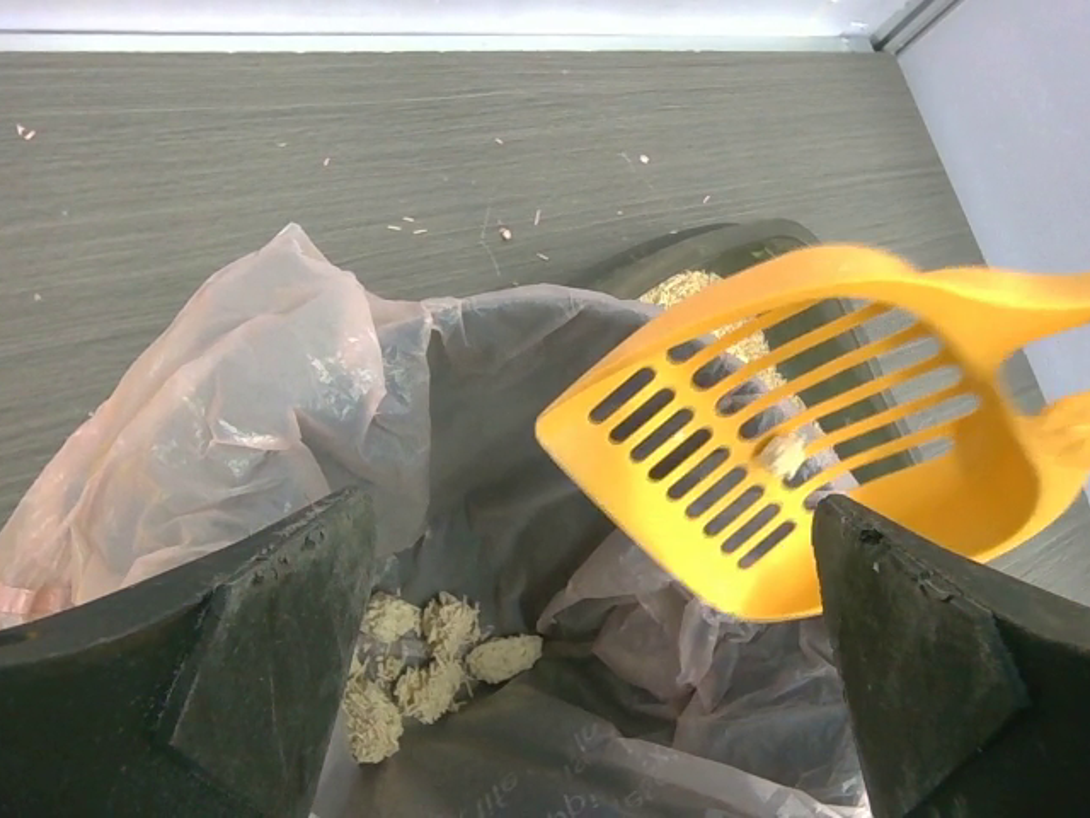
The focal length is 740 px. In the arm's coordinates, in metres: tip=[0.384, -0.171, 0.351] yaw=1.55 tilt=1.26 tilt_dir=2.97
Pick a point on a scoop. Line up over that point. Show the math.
Scoop: pixel (804, 418)
Going straight down, the gripper lands at: (362, 623)
Gap right in the picture ≈ 0.055 m
Gap up in the picture ≈ 0.026 m
Picture right, in the arm's axes = (cos(yaw), sin(yaw)) = (cos(1.55), sin(1.55)) = (0.021, 1.000)
Picture up, in the arm's axes = (-sin(yaw), cos(yaw)) = (-1.000, 0.021)
Move = gap right × picture right + gap up × picture up = 0.055 × (0.021, 1.000) + 0.026 × (-1.000, 0.021) = (-0.025, 0.056) m
Goal = tip + move = (0.384, -0.171) + (-0.025, 0.056) = (0.359, -0.115) m
Length of the move = √((-0.025)² + 0.056²) = 0.061 m
Lined up already (within 0.02 m)? 0.061 ≥ 0.02, so no
